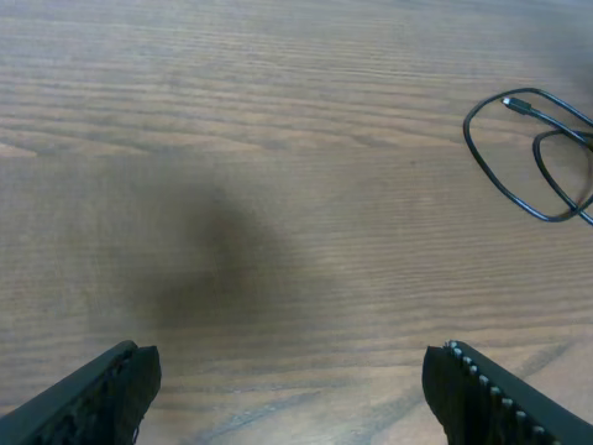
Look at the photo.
the spot at pixel (121,71) observed depth ... 0.326 m
the spot at pixel (345,296) observed depth ... 0.277 m
the spot at pixel (342,83) observed depth ... 0.371 m
